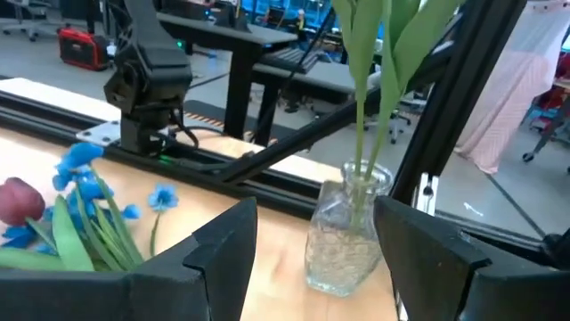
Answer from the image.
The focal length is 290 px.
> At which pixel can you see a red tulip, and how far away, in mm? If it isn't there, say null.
x=18, y=201, 253 millimeters
